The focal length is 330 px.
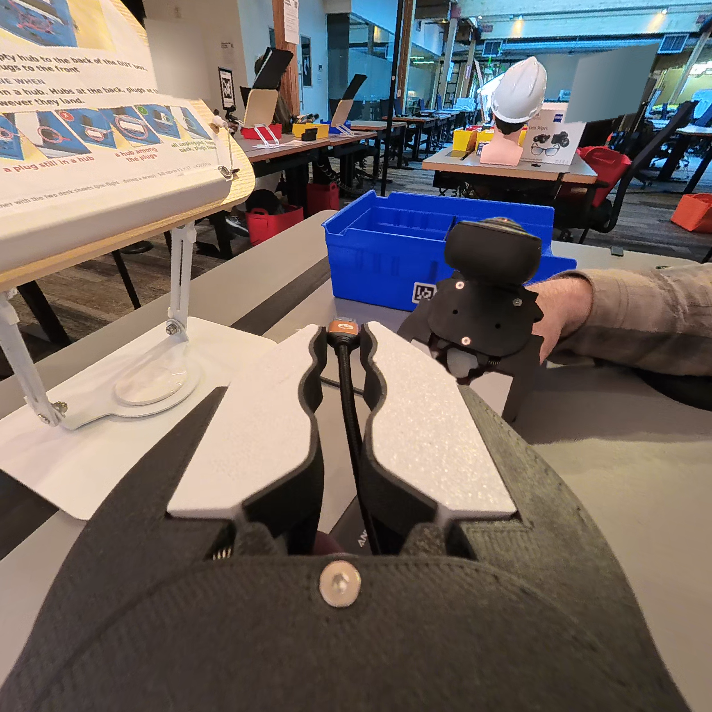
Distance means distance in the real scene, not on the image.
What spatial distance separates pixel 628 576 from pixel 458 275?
21.8cm

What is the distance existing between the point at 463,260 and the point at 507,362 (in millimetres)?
94

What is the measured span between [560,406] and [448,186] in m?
1.779

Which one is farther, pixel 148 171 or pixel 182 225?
pixel 182 225

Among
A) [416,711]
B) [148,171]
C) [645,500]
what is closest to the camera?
[416,711]

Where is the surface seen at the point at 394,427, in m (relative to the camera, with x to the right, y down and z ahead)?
(0.009, 0.017, 0.081)

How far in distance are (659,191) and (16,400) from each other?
6974mm

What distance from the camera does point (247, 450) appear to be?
74 mm

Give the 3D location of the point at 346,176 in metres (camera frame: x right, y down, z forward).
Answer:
(-0.121, -2.237, 4.053)

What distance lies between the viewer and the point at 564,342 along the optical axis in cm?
32.4

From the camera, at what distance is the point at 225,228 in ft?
7.975

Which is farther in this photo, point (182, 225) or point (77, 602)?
point (182, 225)

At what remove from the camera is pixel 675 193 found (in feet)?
15.850

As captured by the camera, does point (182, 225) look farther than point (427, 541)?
Yes

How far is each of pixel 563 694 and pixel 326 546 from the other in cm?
19.0

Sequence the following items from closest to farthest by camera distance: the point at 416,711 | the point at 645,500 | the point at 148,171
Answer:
the point at 416,711
the point at 148,171
the point at 645,500

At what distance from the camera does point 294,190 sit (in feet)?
10.322

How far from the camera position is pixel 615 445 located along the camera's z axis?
0.288m

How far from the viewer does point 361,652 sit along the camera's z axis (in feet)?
0.140

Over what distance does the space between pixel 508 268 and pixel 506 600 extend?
14.6 centimetres

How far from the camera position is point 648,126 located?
167.44 inches

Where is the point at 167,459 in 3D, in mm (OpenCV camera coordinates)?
(-41, 22, 71)

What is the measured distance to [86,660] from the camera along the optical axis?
0.134 ft
